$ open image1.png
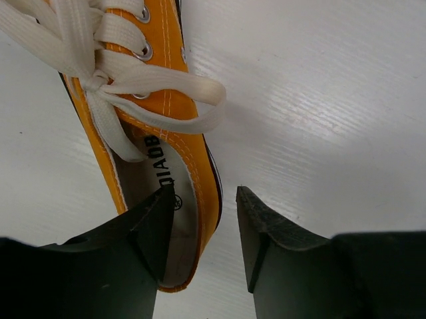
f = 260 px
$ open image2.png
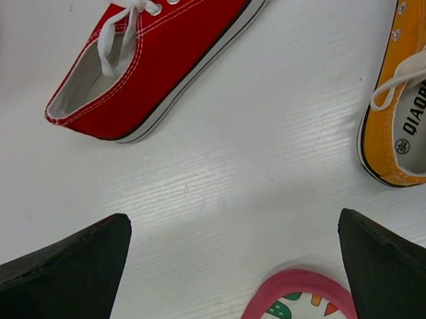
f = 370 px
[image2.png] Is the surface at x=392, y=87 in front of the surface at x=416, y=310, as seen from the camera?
No

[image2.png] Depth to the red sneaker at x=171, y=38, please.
263 millimetres from the camera.

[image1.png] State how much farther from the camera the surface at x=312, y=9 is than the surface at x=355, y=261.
It's 129 millimetres farther away.

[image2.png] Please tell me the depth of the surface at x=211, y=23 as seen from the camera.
The depth is 272 millimetres.

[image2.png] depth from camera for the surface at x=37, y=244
Approximately 340 millimetres.

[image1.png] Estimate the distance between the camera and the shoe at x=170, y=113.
Roughly 122 millimetres.

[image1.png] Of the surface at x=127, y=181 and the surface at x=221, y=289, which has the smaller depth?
The surface at x=127, y=181 is nearer the lens.

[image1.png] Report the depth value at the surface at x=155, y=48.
Maybe 117 millimetres.

